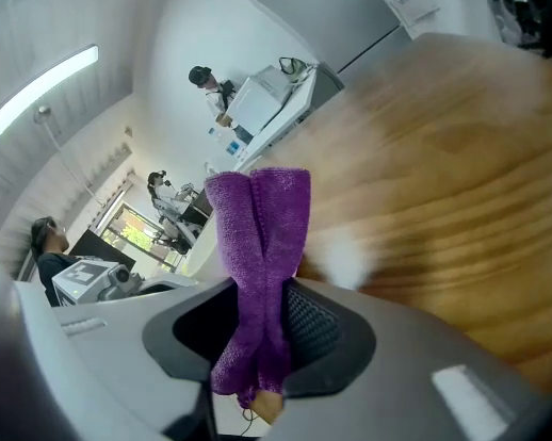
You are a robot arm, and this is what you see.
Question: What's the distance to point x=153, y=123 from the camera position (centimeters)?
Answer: 205.5 centimeters

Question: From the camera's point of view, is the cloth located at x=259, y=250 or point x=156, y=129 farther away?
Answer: point x=156, y=129

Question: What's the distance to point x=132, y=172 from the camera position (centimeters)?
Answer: 356.9 centimeters

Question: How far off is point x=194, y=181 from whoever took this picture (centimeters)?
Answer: 315.2 centimeters

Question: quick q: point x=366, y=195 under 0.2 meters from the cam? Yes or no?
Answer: yes

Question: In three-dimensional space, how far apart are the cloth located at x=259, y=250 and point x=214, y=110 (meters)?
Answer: 1.740 meters

